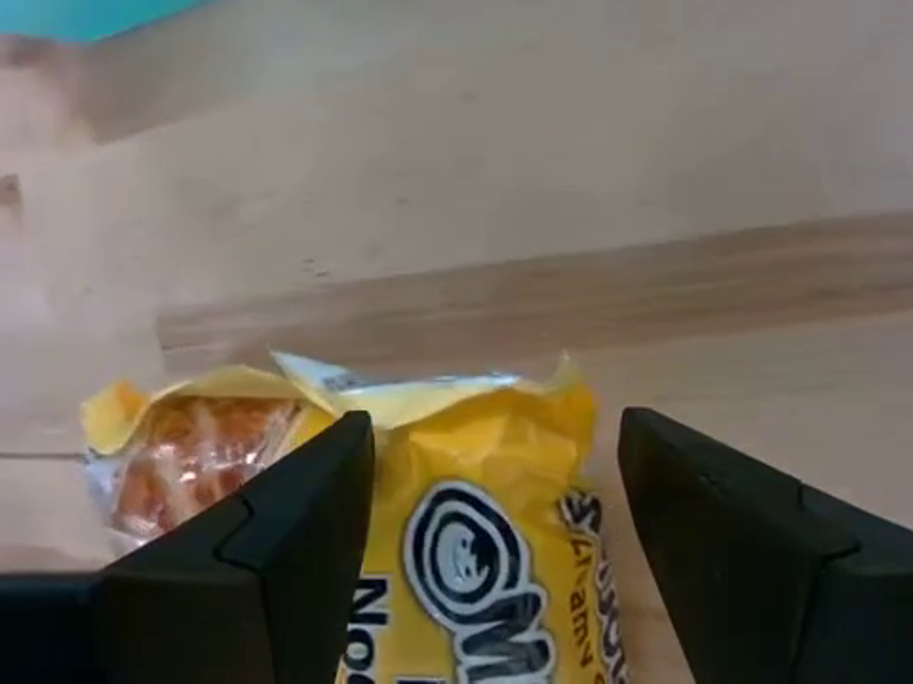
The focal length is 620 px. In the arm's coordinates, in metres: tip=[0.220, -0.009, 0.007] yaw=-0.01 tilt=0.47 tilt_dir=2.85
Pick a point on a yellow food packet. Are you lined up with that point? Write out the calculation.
Yellow food packet: pixel (485, 605)
Going straight down, the gripper lands at: (511, 444)
Gap right in the image ≈ 0.004 m
Gap up in the image ≈ -0.018 m
Image right, in the arm's axes = (cos(yaw), sin(yaw)) = (cos(-0.01), sin(-0.01)) = (1.000, -0.010)
Image up, in the arm's axes = (-sin(yaw), cos(yaw)) = (0.010, 1.000)
Move = gap right × image right + gap up × image up = 0.004 × (1.000, -0.010) + (-0.018) × (0.010, 1.000) = (0.004, -0.018) m
Goal = tip + move = (0.220, -0.009) + (0.004, -0.018) = (0.224, -0.027) m
Length of the move = √(0.004² + (-0.018)²) = 0.018 m
Lined up (within 0.02 m)? 0.018 < 0.02, so yes
